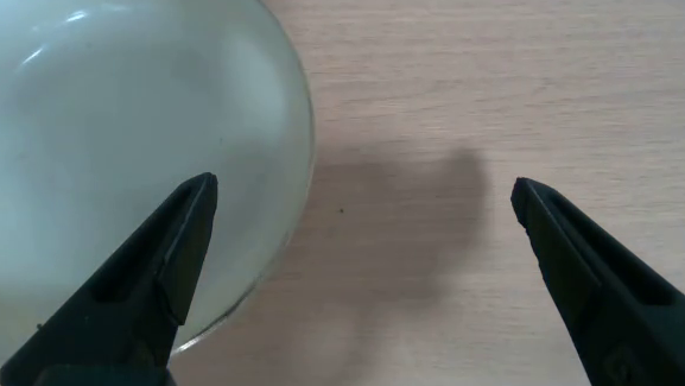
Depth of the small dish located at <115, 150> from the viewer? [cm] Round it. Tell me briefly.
Along the camera's viewing axis, the small dish located at <115, 150> is 16 cm out.

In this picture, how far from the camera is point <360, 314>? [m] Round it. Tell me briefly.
The distance from the camera to point <360, 314> is 0.15 m.

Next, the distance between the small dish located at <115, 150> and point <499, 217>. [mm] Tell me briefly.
Point <499, 217> lies at a distance from the small dish located at <115, 150> of about 157 mm.

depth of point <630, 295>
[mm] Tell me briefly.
Relative to the camera, point <630, 295> sits at a depth of 76 mm.

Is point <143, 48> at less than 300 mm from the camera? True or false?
true

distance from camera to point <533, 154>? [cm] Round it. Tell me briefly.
Point <533, 154> is at a depth of 15 cm.

